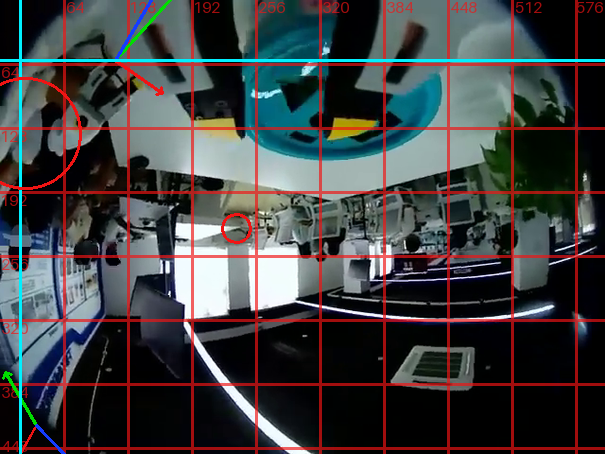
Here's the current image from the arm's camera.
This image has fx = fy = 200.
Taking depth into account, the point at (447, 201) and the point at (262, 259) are 4.48 metres apart.
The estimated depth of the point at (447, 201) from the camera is 1.86 metres.
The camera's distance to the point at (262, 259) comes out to 5.25 metres.
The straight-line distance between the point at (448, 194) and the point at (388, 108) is 2.54 metres.
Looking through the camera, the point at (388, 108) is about 0.15 metres away.
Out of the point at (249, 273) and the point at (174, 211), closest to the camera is the point at (174, 211).
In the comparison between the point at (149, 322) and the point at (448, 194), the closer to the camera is the point at (149, 322).
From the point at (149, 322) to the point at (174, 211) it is 0.62 metres.
